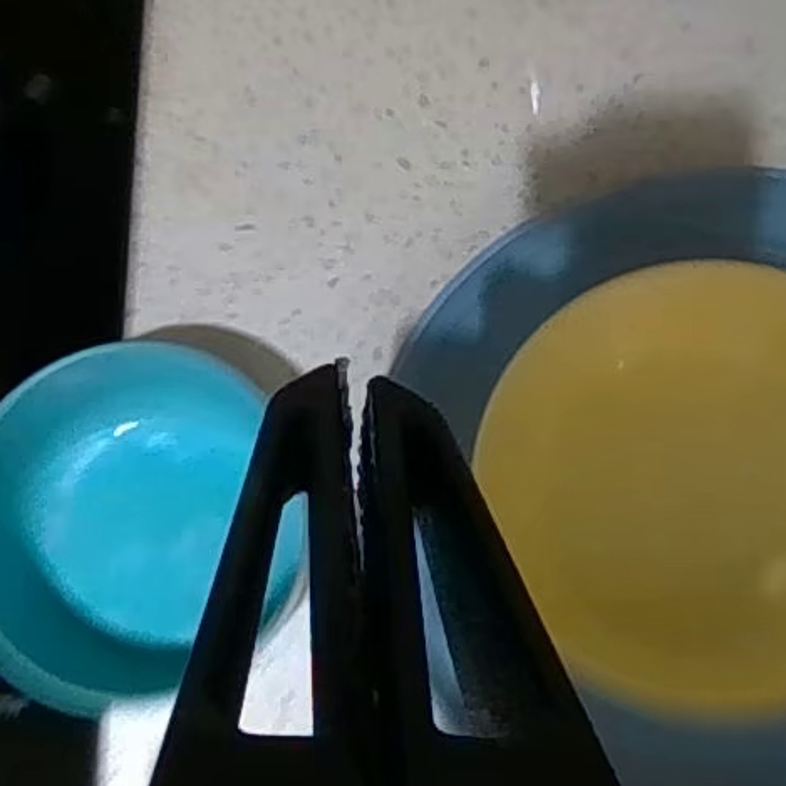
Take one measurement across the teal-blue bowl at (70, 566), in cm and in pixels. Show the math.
Real size: about 11.9 cm
Edges: (28, 696), (144, 343)
Size in the image = sqrt((144 - 28)^2 + (696 - 343)^2) = 372 px
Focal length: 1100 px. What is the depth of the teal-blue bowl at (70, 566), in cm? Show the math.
Distance = focal length * real size / size in the image = 1100 * 11.9 / 372 = 35.2 cm
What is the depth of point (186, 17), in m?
0.426
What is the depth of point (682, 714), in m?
0.317
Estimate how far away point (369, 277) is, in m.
0.382
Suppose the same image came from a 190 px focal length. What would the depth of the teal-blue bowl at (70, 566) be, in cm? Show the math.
Distance = focal length * real size / size in the image = 190 * 11.9 / 372 = 6.1 cm
